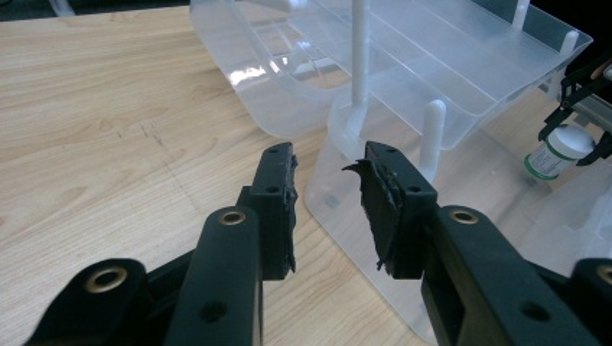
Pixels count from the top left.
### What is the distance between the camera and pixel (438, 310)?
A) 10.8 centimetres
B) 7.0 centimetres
B

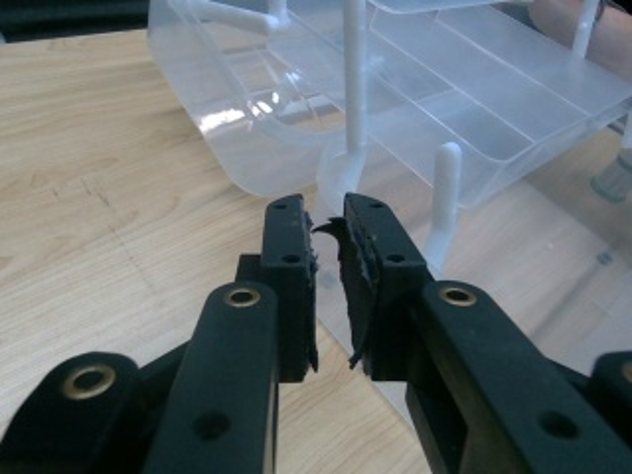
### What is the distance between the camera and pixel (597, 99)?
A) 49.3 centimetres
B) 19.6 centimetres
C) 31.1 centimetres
C

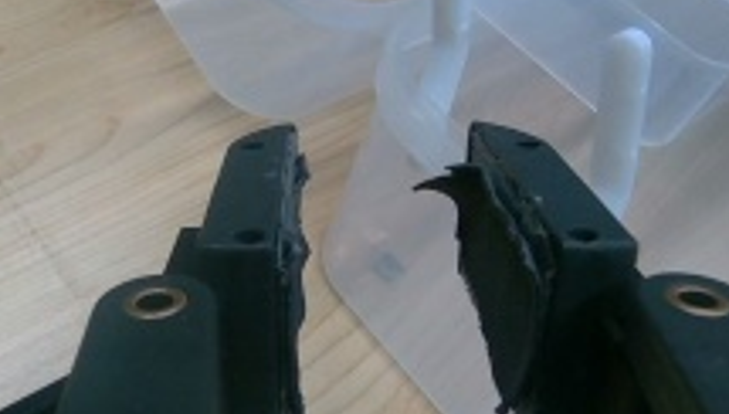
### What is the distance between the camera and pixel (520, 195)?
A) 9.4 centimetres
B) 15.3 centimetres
A

